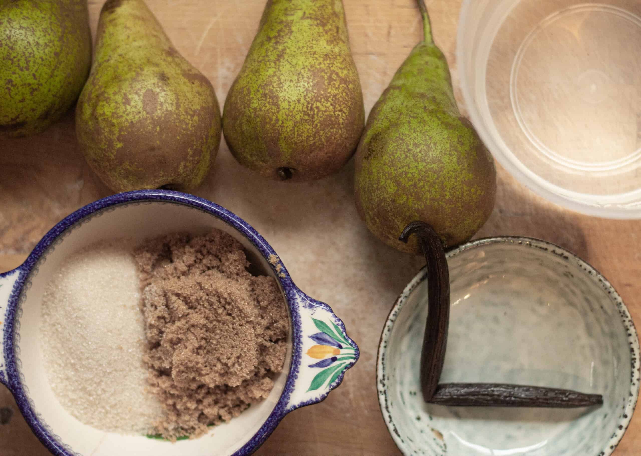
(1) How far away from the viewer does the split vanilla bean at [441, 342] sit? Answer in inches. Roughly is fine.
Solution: 15 in
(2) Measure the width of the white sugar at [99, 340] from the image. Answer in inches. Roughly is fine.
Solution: 2 in
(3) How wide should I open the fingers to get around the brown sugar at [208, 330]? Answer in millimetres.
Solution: 66 mm
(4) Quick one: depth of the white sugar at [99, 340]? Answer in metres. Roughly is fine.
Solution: 0.38 m
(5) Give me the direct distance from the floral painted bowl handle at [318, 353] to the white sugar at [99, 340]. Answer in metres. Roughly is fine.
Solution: 0.11 m
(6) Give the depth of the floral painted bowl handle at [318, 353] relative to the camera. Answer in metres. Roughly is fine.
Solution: 0.36 m
